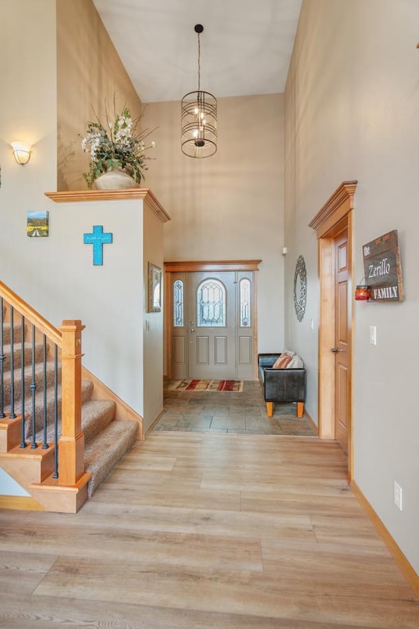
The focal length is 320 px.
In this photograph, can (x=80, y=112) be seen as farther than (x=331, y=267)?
Yes

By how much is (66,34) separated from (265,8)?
2768 millimetres

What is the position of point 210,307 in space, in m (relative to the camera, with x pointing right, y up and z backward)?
(0.02, 0.14, -6.51)

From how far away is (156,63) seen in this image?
5477 mm

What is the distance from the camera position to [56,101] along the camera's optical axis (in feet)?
11.6

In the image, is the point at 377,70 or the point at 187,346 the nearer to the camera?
the point at 377,70

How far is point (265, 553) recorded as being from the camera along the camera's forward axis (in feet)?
5.98

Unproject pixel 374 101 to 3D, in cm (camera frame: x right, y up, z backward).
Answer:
(106, 137, -207)

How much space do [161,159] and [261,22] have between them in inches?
109

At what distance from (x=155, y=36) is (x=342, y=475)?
20.9 feet

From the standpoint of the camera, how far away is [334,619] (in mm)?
1443

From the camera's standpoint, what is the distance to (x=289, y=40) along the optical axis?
5.01 metres

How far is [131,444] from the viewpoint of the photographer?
3216 mm

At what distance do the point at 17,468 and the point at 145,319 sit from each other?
1.67 meters

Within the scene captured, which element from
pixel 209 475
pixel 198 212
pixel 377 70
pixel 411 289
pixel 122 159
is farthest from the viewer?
pixel 198 212

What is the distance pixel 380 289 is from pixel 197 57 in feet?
18.1

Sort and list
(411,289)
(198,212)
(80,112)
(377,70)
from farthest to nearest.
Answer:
1. (198,212)
2. (80,112)
3. (377,70)
4. (411,289)

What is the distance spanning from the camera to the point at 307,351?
4088 millimetres

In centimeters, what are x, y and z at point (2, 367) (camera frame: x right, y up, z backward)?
(-134, -34, -210)

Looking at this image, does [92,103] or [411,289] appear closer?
[411,289]

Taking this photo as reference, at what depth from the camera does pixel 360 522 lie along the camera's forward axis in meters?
2.09

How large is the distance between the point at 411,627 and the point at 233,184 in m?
6.32

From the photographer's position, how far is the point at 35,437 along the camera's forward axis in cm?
227
